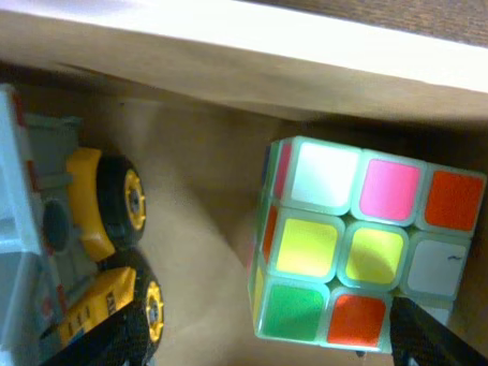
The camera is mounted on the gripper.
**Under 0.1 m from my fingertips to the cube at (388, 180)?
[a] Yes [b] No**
[a]

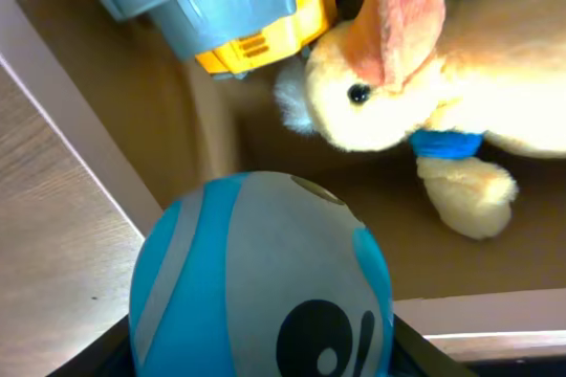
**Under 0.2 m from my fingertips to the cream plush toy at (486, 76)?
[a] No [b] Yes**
[b]

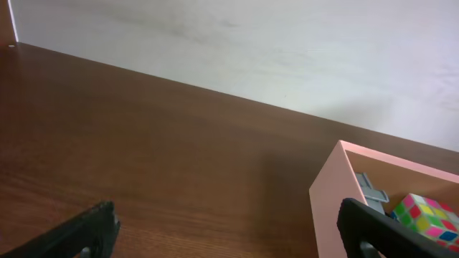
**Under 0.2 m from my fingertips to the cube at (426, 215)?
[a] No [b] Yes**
[a]

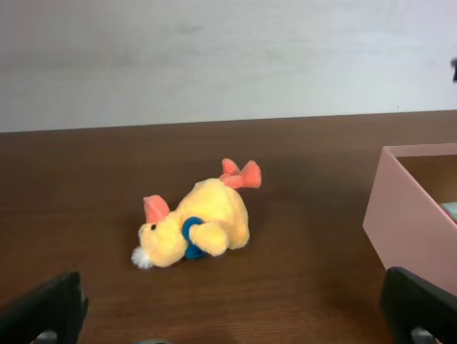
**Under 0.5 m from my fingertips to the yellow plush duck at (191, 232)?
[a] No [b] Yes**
[b]

